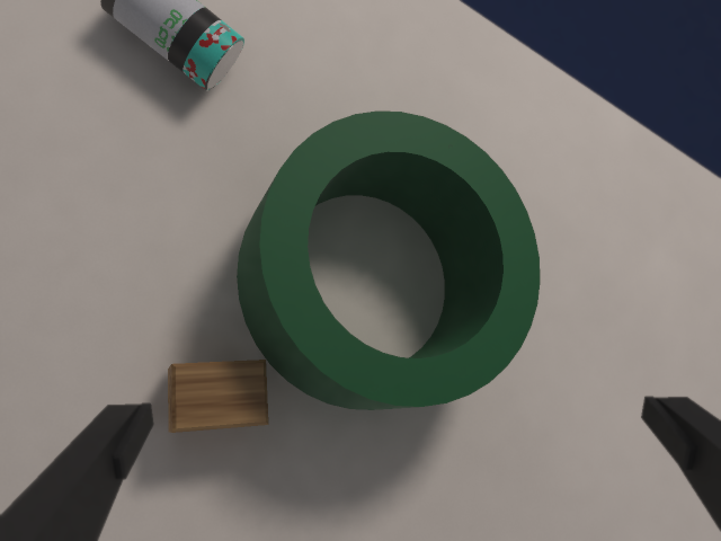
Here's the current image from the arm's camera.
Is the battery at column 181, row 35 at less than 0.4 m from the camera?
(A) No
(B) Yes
B
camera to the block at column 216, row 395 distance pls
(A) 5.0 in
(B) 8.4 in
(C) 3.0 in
B
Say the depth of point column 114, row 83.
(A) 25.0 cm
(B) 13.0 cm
A
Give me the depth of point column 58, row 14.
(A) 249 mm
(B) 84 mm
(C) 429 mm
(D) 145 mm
A
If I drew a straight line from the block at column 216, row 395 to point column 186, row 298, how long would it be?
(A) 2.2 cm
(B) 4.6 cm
B
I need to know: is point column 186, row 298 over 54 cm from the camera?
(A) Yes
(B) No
B
